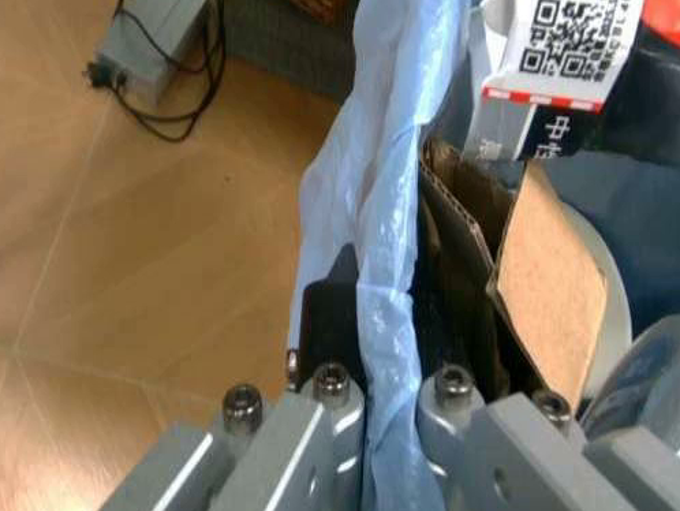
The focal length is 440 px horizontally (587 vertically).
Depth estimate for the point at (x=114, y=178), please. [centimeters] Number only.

83.6

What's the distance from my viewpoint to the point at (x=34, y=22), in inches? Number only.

35.9

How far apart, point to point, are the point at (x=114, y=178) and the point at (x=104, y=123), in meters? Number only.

0.101

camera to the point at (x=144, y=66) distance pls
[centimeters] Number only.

89.9

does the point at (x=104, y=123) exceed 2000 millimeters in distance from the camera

no

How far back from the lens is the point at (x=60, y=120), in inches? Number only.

33.3

